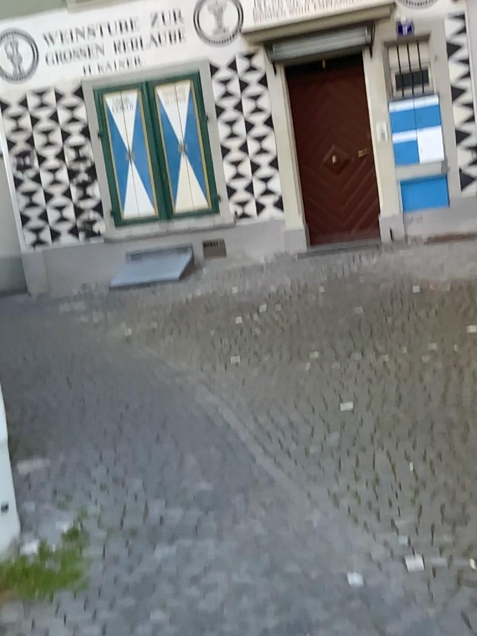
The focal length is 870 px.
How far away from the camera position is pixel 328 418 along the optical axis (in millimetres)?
4559

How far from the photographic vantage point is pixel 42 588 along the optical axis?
274cm

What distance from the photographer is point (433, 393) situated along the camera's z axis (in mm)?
4548

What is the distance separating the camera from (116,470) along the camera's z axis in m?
3.84

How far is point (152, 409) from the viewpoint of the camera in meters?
4.61

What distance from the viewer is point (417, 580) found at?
8.41 ft

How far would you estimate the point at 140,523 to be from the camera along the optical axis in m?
3.25

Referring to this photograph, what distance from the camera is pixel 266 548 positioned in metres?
2.95

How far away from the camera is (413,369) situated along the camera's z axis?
15.9 feet

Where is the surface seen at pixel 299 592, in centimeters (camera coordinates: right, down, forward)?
(18, 83, 261)

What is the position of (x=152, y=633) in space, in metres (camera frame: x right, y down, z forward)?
(-0.24, 0.88, 2.42)
